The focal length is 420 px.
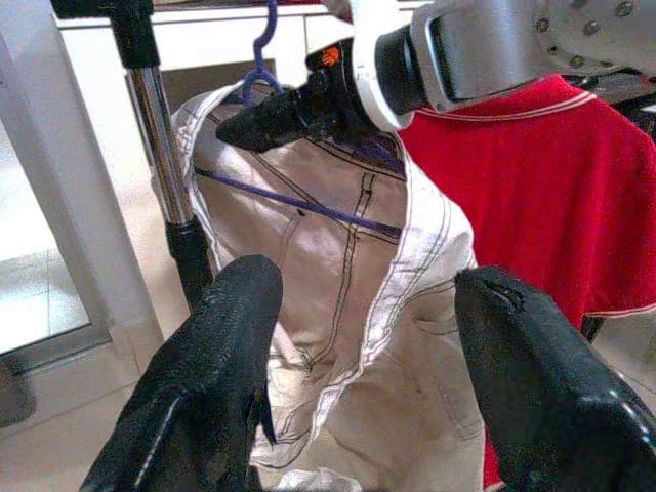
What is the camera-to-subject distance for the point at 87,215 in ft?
3.085

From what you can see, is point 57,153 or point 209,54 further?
point 57,153

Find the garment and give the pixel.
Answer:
(347, 308)

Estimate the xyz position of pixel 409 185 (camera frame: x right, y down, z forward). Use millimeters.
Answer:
(46, -37, 249)

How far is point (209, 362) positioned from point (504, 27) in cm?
20.2

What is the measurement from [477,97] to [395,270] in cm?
10.4

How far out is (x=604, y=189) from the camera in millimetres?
433

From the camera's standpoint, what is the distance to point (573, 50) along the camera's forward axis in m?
0.184

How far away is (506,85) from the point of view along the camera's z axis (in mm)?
204

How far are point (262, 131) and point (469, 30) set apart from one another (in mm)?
149

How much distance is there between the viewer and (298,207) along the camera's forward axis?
35.4 centimetres

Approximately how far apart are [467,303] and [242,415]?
52 mm

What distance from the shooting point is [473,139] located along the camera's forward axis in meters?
0.460

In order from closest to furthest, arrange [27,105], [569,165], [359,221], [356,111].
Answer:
1. [356,111]
2. [359,221]
3. [569,165]
4. [27,105]

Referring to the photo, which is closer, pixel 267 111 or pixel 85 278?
pixel 267 111

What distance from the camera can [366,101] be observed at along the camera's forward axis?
0.234 meters

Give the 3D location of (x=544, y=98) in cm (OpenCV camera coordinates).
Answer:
(21.6, -15.0, 42.1)

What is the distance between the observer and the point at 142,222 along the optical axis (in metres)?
0.721
